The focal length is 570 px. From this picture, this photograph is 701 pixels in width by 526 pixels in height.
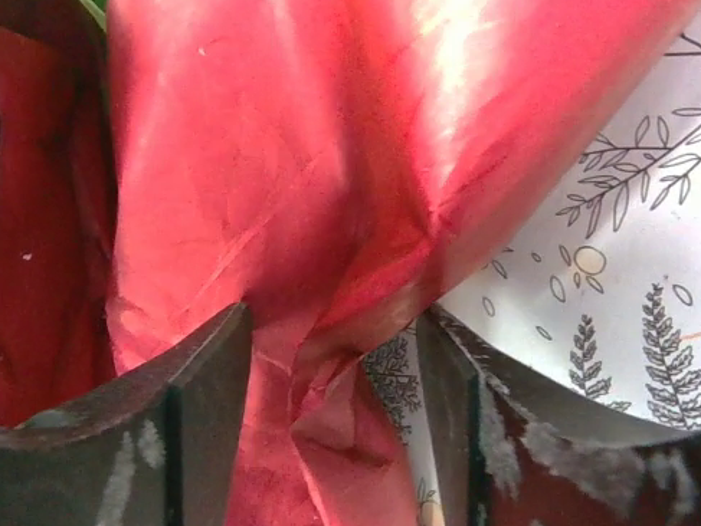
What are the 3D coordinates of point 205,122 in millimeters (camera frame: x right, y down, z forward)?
(-31, -30, 120)

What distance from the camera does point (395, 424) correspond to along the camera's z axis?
0.17 m

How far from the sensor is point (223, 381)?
112 millimetres

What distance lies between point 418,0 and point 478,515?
8.2 centimetres

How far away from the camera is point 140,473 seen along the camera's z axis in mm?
67

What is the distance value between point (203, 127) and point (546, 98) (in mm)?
71

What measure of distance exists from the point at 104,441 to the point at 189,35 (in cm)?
8.6

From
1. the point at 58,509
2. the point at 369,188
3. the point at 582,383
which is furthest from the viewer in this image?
the point at 582,383

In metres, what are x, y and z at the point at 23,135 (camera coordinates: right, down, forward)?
(-0.084, -0.033, 0.140)

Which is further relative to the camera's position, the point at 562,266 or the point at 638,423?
the point at 562,266

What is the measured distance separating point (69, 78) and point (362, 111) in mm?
91

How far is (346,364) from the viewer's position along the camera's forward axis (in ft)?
0.45

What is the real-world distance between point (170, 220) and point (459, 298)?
0.279 ft

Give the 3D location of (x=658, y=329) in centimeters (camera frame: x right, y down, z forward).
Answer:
(6.7, 1.5, 12.4)

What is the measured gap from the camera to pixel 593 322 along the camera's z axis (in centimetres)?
13.6

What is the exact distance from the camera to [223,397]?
11.2 centimetres

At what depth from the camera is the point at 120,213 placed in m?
0.14

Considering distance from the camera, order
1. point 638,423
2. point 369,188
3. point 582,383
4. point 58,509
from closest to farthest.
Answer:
point 58,509 → point 638,423 → point 369,188 → point 582,383

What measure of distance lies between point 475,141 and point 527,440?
0.05m

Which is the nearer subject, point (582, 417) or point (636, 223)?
point (582, 417)

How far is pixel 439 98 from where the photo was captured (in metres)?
0.09

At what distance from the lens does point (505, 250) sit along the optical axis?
0.511ft

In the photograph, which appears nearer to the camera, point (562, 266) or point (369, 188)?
point (369, 188)
